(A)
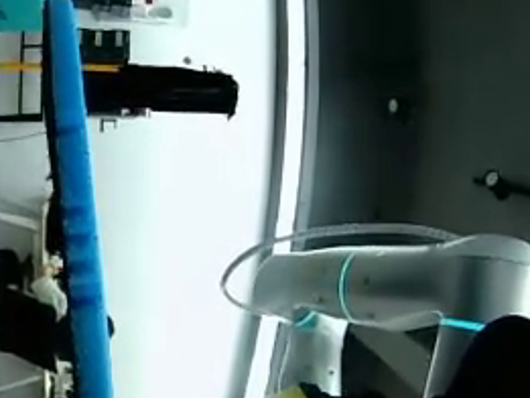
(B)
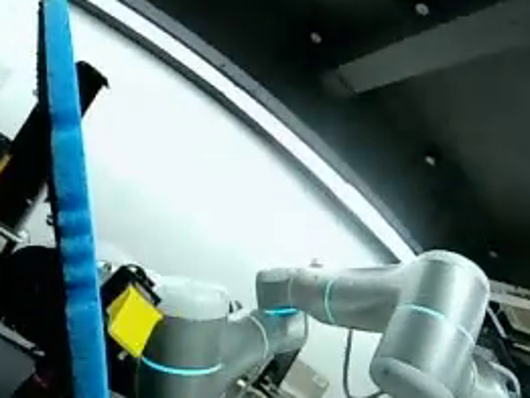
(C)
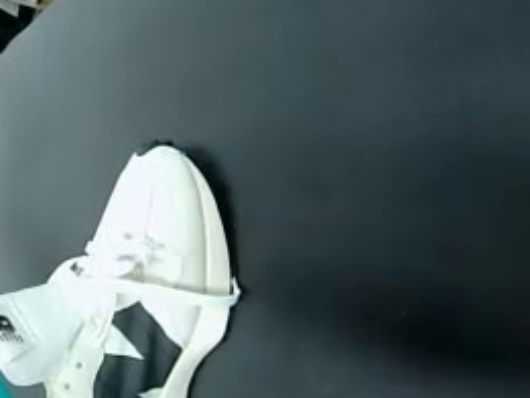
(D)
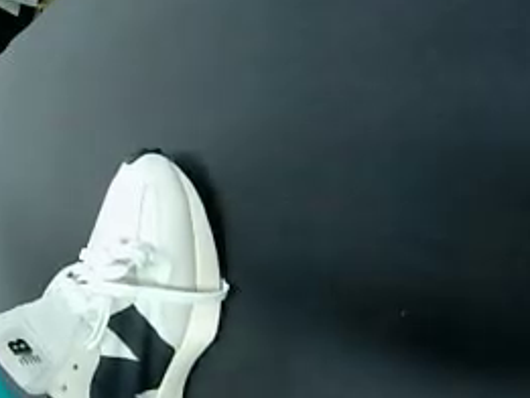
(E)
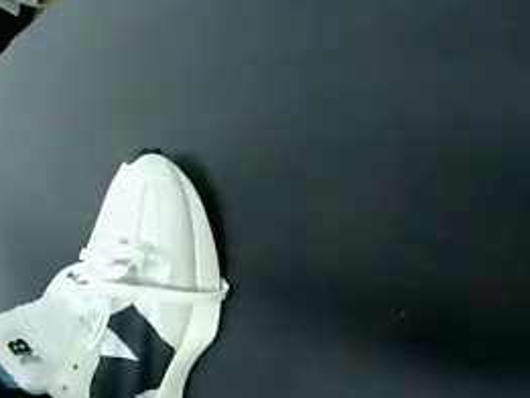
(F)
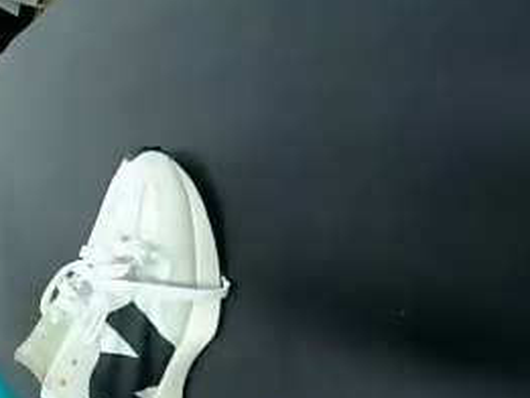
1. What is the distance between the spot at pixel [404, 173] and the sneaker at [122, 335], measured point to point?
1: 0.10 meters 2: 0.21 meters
2: 0.21 meters
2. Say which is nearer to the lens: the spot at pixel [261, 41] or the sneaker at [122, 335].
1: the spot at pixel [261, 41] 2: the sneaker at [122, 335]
2: the sneaker at [122, 335]
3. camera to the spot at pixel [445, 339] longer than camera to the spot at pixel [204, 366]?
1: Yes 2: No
2: No
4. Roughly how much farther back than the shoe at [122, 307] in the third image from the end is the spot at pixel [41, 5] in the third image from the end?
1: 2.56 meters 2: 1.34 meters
1: 2.56 meters
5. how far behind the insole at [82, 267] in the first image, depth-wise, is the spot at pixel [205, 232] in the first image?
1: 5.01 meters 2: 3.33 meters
2: 3.33 meters
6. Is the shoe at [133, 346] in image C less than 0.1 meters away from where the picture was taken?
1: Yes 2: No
2: No
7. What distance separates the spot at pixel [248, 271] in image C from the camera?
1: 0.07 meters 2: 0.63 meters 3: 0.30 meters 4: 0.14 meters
3: 0.30 meters
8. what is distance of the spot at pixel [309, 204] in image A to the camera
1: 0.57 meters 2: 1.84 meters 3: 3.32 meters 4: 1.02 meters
3: 3.32 meters
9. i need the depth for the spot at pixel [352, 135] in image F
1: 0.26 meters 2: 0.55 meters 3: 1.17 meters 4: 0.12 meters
1: 0.26 meters
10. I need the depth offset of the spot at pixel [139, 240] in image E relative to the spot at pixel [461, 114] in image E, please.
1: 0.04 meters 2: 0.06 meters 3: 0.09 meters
2: 0.06 meters
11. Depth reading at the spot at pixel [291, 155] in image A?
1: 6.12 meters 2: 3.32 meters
2: 3.32 meters
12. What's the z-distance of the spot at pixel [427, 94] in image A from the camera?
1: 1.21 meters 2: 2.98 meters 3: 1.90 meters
2: 2.98 meters
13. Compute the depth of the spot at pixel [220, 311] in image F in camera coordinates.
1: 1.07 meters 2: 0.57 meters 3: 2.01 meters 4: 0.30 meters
4: 0.30 meters
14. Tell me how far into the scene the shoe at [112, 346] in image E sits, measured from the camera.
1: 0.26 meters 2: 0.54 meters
1: 0.26 meters
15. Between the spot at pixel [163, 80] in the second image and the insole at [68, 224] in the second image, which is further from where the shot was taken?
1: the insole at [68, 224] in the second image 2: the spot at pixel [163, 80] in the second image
2: the spot at pixel [163, 80] in the second image
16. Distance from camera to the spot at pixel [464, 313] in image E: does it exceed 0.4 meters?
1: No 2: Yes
1: No
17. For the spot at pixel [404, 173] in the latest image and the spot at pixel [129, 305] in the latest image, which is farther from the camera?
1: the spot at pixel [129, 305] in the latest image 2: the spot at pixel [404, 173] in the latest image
1: the spot at pixel [129, 305] in the latest image
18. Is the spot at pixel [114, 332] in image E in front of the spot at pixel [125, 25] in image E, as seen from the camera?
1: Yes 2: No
1: Yes
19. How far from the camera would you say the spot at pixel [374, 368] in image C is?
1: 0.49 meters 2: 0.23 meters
2: 0.23 meters
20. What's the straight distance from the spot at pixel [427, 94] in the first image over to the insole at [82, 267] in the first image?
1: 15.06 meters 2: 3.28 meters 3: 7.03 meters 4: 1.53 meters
2: 3.28 meters
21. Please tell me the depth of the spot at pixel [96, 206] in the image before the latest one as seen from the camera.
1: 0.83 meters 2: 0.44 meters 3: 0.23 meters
2: 0.44 meters
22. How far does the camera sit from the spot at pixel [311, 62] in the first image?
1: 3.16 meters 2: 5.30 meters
1: 3.16 meters
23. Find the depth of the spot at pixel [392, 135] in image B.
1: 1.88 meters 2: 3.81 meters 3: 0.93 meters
2: 3.81 meters
